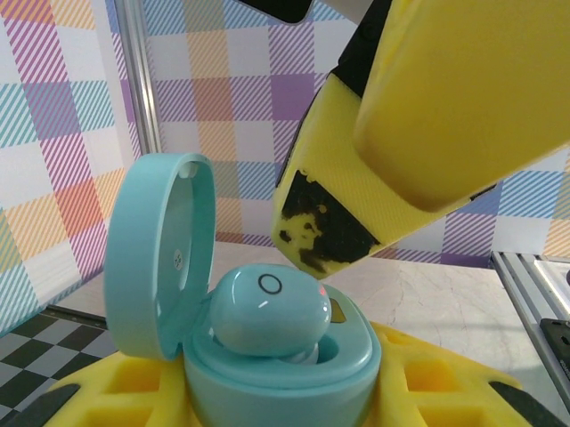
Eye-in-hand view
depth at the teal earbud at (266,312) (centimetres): 5.8
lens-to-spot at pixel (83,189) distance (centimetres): 65.6
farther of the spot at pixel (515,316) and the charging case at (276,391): spot at pixel (515,316)
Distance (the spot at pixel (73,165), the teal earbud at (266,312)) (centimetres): 69.5
